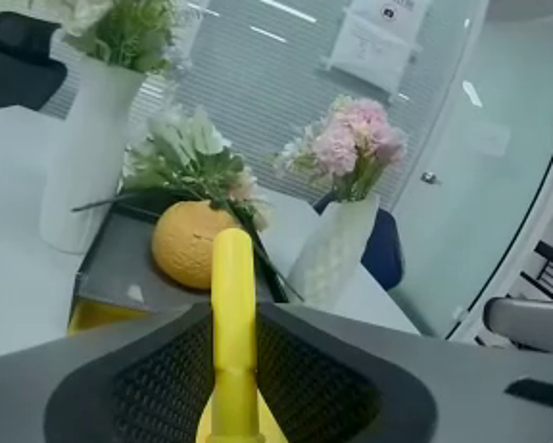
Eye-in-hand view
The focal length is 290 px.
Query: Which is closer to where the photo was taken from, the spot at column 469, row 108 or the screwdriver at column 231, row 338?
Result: the screwdriver at column 231, row 338
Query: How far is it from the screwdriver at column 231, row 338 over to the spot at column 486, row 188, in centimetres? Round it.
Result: around 205cm
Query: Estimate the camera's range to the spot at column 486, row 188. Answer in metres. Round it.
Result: around 1.65m
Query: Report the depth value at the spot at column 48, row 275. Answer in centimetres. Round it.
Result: around 26cm
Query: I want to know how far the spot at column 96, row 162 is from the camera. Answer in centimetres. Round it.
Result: around 28cm
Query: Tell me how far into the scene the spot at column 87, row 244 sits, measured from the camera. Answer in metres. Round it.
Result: around 0.31m
